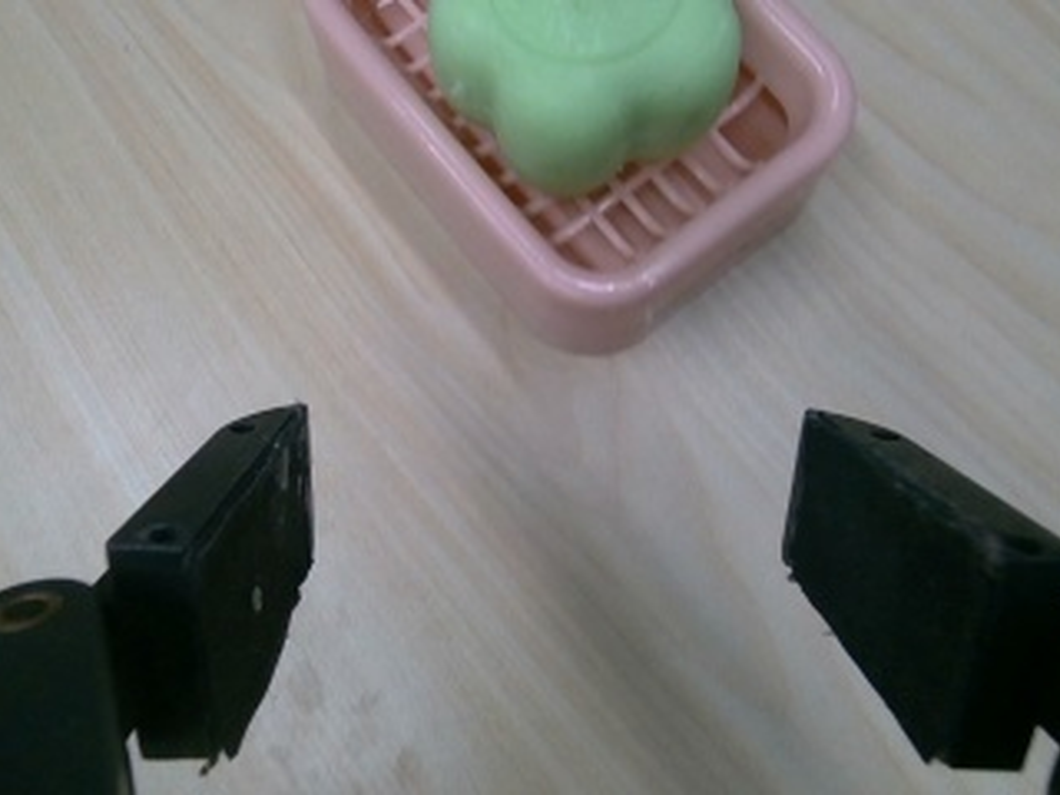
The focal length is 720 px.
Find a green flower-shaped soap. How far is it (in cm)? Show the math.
Pixel: (594, 77)
Edge pixels: (448, 97), (727, 97)
Size in the image = 727 − 448 = 279 px
Real size ≈ 5.7 cm
Depth = focal length × real size / size in the image = 720 × 5.7 / 279 = 14.7 cm
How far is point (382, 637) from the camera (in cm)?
17.0
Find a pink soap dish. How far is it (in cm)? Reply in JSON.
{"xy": [614, 273], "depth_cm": 14.9}
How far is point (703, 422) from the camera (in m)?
0.174
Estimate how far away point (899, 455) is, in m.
0.081
